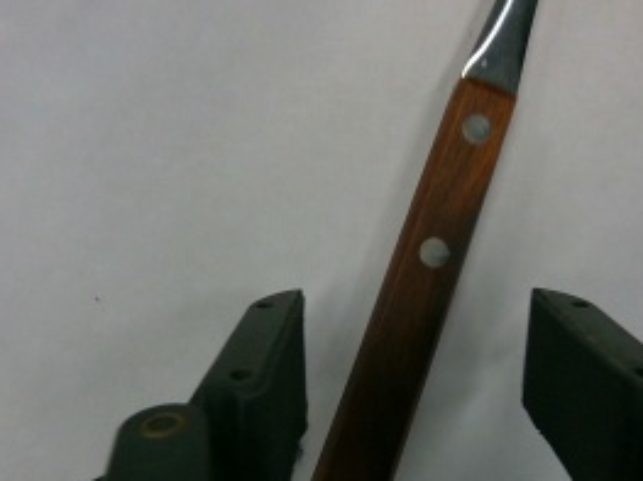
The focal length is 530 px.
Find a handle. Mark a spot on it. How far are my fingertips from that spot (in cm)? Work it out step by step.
Where the fingertips would meet: pixel (418, 328), depth ≈ 11.4 cm
Handle: pixel (411, 303), depth ≈ 10.6 cm
Ahead = object depth - fingertip depth = 10.6 - 11.4 = -0.8 cm
Right of the fingertips ≈ -0.2 cm
Down from the fingertips ≈ -0.5 cm
Distance = √(ahead² + right² + down²) = √((-0.8)² + (-0.2)² + (-0.5)²) = 1.0 cm
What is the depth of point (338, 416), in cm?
9.9
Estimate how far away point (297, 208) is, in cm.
11.7
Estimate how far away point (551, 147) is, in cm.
11.9
